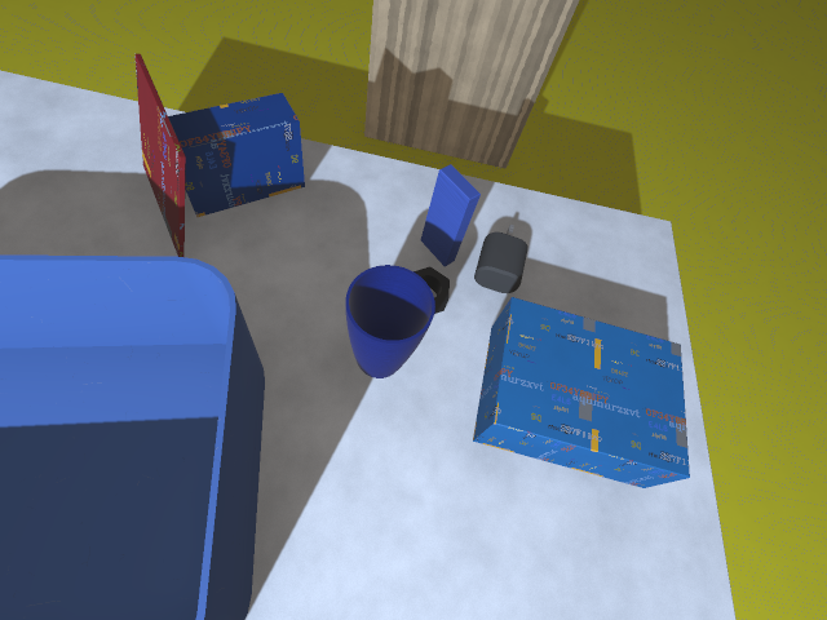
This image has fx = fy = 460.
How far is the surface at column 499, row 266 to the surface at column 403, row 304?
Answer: 0.111 meters.
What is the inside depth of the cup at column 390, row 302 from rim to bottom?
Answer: 0.093 meters.
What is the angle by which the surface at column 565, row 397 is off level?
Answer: 0°.
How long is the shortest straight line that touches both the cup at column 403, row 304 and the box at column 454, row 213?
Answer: 0.085 meters.
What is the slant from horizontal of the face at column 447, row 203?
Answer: 90°.
